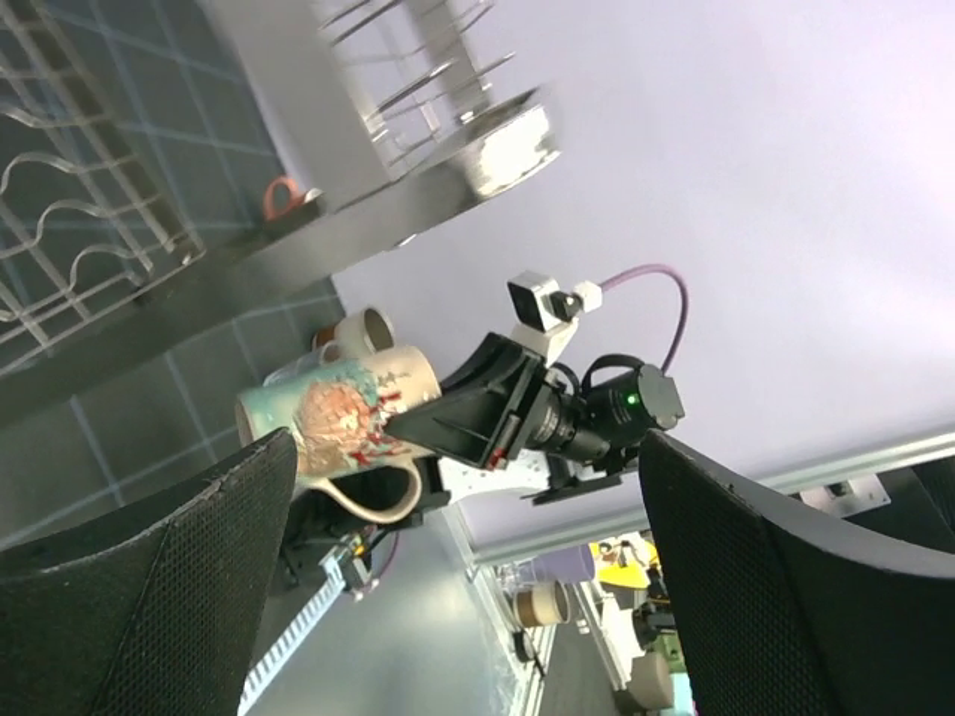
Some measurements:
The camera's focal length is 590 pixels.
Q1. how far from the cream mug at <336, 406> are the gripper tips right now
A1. Around 11.1 inches to the cream mug at <336, 406>.

